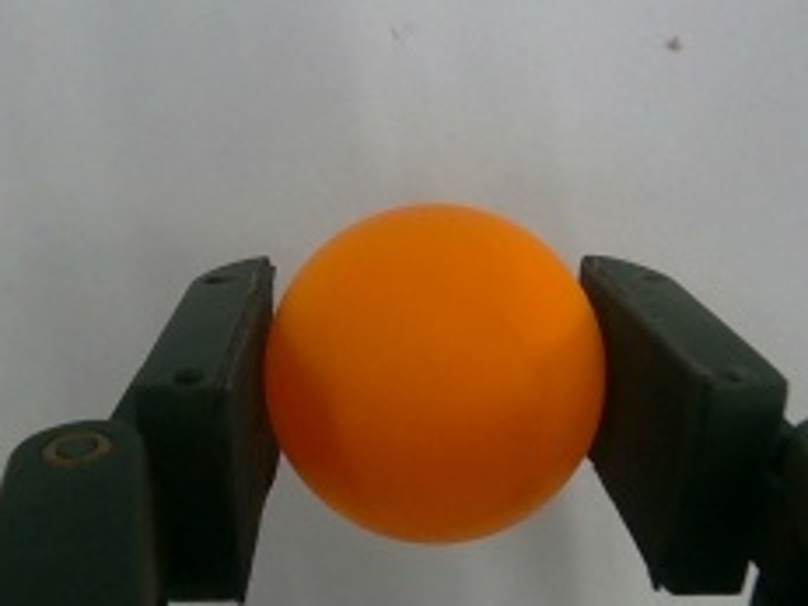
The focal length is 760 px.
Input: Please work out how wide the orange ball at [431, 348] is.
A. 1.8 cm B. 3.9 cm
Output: B
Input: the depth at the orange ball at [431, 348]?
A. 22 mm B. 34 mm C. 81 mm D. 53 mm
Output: C
